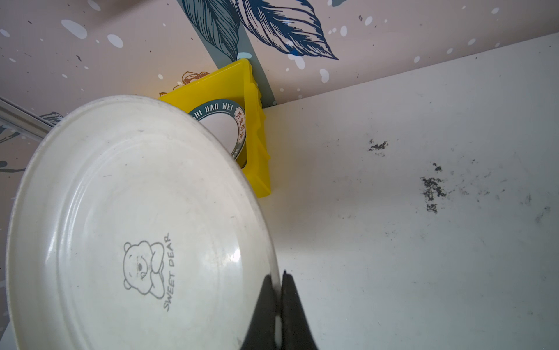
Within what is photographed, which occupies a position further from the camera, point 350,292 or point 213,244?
point 350,292

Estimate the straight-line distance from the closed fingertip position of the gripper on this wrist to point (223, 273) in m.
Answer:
0.04

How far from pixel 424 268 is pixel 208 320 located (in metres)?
0.24

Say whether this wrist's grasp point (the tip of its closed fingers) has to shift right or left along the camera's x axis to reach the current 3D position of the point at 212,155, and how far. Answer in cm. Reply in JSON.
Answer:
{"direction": "left", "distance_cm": 3.4}

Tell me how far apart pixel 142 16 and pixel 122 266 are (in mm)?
376

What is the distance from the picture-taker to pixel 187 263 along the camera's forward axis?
0.12 meters

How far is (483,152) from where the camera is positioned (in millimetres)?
257

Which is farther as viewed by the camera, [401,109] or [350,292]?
[401,109]

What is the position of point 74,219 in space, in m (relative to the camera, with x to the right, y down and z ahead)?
(-0.147, 0.032, 0.141)

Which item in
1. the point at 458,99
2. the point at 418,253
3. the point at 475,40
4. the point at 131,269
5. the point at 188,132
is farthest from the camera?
the point at 475,40

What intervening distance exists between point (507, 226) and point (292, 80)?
1.234 ft

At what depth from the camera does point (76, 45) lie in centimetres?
36.7

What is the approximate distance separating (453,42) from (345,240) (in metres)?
0.36

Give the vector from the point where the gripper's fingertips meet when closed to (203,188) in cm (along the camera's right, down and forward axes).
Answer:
(-4.2, -4.1, 1.8)

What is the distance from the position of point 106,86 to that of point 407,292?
0.65m

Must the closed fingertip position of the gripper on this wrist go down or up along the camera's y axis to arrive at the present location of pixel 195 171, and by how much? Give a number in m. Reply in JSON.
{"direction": "up", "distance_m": 0.051}

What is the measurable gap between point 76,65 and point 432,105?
2.195 ft

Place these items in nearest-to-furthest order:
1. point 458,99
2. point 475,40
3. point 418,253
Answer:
point 418,253, point 458,99, point 475,40

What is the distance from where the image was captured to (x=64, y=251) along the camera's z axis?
5.52 inches

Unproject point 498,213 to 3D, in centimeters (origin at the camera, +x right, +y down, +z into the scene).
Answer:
(25.4, 4.5, 22.6)

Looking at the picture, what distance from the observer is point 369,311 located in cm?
22.7

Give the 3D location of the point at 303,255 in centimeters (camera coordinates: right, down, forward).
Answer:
(3.5, 11.1, 27.7)

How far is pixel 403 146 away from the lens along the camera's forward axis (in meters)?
0.30

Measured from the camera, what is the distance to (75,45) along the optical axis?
1.203ft

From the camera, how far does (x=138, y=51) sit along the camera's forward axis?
37.2cm

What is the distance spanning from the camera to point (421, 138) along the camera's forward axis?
0.29 metres
